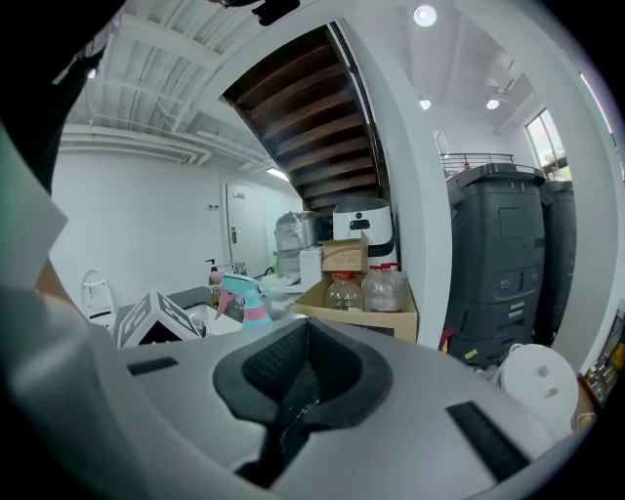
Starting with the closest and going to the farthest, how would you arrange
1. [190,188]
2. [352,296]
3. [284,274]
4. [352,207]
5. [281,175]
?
[352,296] < [352,207] < [284,274] < [190,188] < [281,175]

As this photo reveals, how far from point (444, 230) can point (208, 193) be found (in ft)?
9.900

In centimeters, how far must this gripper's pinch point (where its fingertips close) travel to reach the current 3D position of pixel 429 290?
52.8

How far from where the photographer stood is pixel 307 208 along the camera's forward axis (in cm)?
256.3

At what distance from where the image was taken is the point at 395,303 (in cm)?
76.4

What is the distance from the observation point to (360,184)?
6.387ft

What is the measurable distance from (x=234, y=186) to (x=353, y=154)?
7.467 ft

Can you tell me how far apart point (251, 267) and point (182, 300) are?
250.1 centimetres

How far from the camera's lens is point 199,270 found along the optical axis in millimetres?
2084

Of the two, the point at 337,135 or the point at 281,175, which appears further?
the point at 281,175

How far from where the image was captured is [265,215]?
10.777 feet

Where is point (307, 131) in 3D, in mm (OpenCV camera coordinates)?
(-59, -1368, 1491)

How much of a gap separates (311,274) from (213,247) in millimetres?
2098

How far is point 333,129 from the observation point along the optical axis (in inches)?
53.51

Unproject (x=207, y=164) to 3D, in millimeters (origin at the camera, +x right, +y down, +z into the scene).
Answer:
(-1881, -1476, 2126)

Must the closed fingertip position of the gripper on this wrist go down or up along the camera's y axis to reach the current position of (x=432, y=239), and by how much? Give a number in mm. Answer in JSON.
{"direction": "up", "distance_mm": 75}

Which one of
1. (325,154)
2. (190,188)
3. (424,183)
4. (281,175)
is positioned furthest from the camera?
(281,175)

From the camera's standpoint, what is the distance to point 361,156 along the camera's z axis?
1671 mm

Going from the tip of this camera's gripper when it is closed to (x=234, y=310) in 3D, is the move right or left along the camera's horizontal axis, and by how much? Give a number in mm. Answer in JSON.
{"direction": "left", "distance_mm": 276}

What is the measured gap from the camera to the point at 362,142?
1451 mm

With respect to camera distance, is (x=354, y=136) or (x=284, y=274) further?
(x=354, y=136)

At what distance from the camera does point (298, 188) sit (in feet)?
7.303

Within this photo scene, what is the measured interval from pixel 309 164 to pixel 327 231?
0.937 m

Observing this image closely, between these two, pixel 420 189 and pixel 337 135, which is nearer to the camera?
pixel 420 189

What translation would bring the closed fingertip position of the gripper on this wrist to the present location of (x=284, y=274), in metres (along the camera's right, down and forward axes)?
(-0.244, 0.207, 1.214)

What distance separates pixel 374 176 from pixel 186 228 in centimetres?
294.2

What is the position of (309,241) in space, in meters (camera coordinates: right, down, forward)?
(-0.032, -0.051, 1.573)
